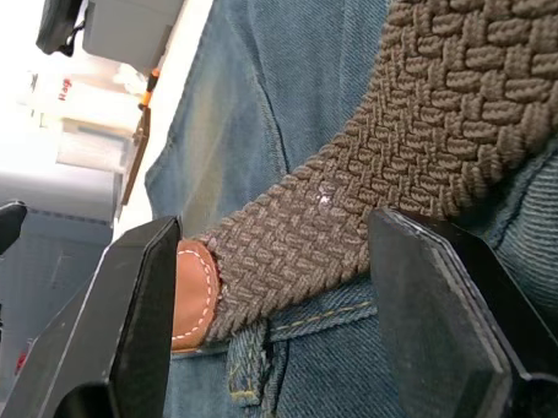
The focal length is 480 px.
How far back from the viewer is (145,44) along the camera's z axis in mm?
773

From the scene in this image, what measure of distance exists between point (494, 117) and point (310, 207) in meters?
0.05

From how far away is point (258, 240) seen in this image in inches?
5.43

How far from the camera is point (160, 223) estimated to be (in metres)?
0.09

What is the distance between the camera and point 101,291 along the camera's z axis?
68 millimetres

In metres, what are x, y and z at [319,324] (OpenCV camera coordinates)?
(0.010, 0.028, 0.121)

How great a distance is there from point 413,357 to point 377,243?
22 millimetres

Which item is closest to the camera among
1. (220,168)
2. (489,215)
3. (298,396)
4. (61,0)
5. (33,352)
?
(33,352)

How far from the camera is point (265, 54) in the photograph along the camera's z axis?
22.2 cm

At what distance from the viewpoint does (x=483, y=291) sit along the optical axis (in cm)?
6.5

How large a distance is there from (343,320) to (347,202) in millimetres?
28

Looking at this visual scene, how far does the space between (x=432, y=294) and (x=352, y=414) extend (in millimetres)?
50

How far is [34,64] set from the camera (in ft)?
2.53

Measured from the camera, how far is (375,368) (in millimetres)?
105

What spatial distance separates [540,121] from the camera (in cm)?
7.7

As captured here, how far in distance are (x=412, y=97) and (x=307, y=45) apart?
99mm

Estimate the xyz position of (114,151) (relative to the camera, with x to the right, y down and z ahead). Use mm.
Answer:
(-300, -105, 862)

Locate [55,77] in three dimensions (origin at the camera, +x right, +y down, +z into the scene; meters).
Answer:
(-0.376, -0.221, 0.783)

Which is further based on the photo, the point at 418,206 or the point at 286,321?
the point at 286,321

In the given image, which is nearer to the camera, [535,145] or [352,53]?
[535,145]

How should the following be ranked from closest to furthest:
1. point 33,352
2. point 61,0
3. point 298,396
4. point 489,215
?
point 33,352, point 489,215, point 298,396, point 61,0

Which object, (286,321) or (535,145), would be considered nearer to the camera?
(535,145)

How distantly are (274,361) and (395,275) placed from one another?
62 mm
